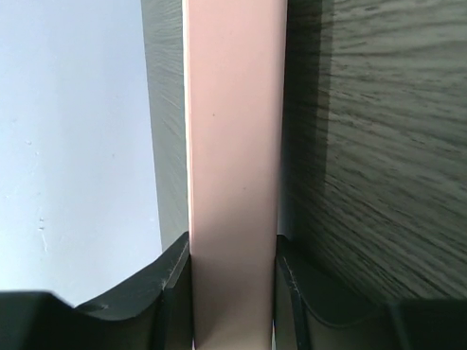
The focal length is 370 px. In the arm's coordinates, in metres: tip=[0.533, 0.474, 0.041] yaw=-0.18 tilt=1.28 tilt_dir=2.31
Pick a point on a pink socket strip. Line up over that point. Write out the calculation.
Pink socket strip: at (234, 8)
Going straight down, the gripper lands at: (276, 234)
Offset right in the image ≈ 0.035 m (as if seen from straight overhead; perspective puts the point's pixel left of the landing spot)
Offset up in the image ≈ 0.077 m
Image right, in the arm's axes = (cos(yaw), sin(yaw)) = (cos(-0.18), sin(-0.18)) = (0.984, -0.179)
Image up, in the arm's axes = (-sin(yaw), cos(yaw)) = (0.179, 0.984)
Move = offset right × image right + offset up × image up = 0.035 × (0.984, -0.179) + 0.077 × (0.179, 0.984) = (0.048, 0.070) m
Goal = tip + move = (0.533, 0.474) + (0.048, 0.070) = (0.581, 0.544) m
Distance to move = √(0.048² + 0.070²) = 0.085 m
Lined up to begin with (within 0.02 m)? 0.085 ≥ 0.02, so no
